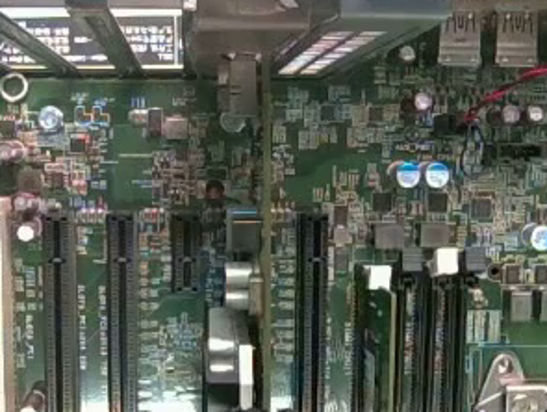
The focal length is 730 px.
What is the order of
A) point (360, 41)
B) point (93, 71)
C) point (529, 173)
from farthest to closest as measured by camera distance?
point (529, 173), point (93, 71), point (360, 41)

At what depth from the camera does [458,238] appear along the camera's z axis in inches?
9.75

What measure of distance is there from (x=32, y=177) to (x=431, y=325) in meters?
0.138

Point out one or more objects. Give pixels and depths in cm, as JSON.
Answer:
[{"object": "motherboard", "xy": [151, 321], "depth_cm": 23.7}]

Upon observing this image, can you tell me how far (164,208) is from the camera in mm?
235

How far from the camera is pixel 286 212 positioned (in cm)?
24.0

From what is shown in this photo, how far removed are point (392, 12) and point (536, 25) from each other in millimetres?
117

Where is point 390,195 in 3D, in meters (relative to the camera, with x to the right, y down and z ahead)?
(0.038, -0.003, 0.243)

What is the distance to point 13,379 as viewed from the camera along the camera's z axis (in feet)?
0.755

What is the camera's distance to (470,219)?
0.812ft

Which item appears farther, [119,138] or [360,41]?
[119,138]

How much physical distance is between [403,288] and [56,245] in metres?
0.110

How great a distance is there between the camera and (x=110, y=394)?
0.236 m

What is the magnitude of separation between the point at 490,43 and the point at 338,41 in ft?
0.304

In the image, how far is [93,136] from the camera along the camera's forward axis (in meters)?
0.232

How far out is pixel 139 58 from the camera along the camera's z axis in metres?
0.200

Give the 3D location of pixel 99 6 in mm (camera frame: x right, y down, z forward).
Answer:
(-31, -35, 127)

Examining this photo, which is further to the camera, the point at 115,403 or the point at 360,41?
the point at 115,403
